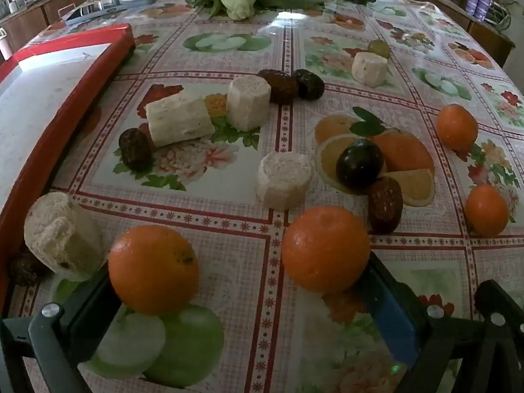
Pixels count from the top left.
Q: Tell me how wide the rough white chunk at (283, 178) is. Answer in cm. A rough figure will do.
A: Approximately 2 cm.
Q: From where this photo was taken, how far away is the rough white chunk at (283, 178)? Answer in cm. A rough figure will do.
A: Approximately 11 cm.
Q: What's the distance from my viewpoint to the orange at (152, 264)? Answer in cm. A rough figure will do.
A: Approximately 8 cm.
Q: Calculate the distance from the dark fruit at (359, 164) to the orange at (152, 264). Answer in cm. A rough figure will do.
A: Approximately 10 cm.
